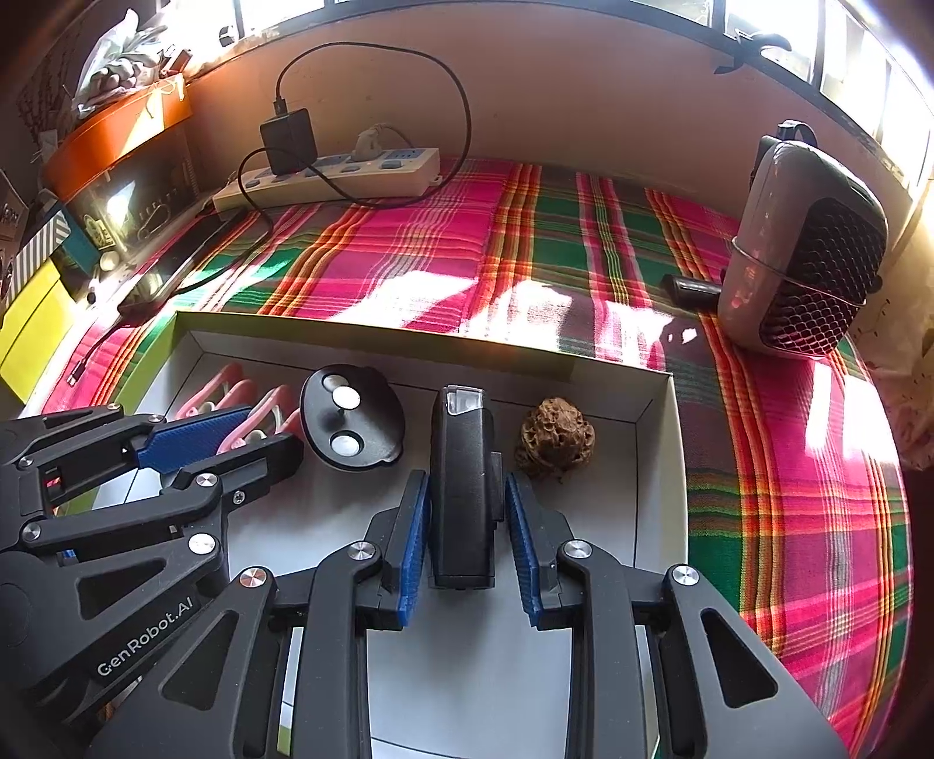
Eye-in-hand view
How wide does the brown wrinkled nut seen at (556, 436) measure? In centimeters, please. Roughly 2.5 centimeters.
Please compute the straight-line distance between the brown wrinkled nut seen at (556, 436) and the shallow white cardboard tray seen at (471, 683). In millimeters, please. Around 89 millimeters.
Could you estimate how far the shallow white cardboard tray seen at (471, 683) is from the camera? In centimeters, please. The shallow white cardboard tray seen at (471, 683) sits about 8.9 centimeters away.
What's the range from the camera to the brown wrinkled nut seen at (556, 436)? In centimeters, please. 11.2 centimeters from the camera.
